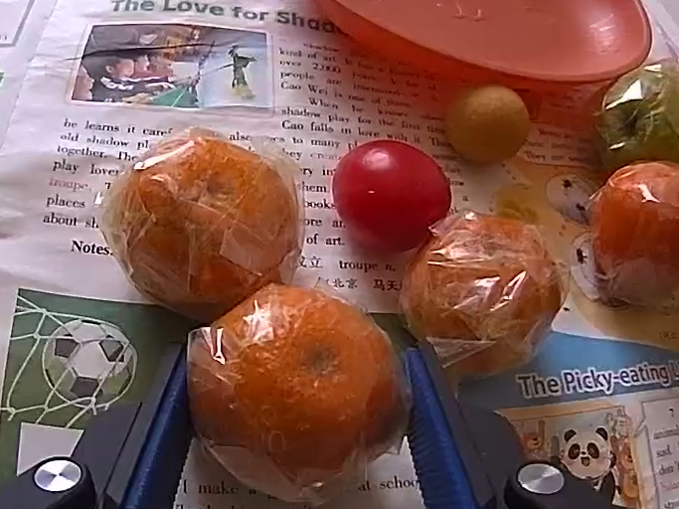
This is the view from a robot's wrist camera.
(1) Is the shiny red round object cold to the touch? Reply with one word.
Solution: Unknown
(2) Width across the object at pixel (390, 194), please. Measure in millimetres. No need to be exact.
Solution: 30 mm
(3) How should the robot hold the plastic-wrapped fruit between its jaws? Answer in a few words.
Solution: Gently, without squeezing hard.
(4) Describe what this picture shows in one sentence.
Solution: A gripper with blue-lined jaws is around an orange fruit wrapped in clear plastic, with more wrapped fruit, a shiny red round object, a small tan ball and a pinkish-red plastic dish on a printed newspaper.
